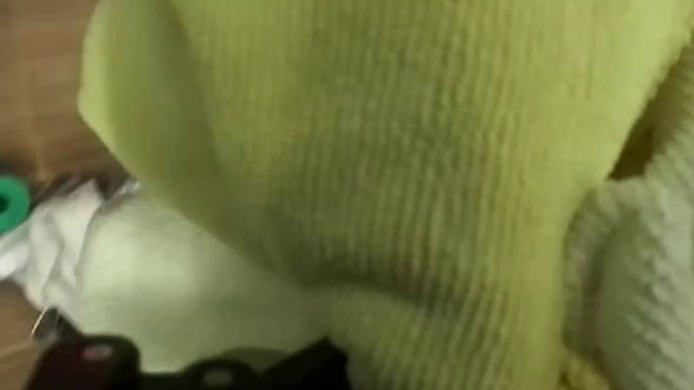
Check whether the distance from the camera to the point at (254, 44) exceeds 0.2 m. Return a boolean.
false
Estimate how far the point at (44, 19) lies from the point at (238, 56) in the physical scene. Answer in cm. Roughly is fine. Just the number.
53
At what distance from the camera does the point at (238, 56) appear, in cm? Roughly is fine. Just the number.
14
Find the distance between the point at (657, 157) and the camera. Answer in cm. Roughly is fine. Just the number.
14
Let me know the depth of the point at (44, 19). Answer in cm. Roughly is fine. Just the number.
62
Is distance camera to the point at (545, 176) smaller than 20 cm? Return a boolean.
true
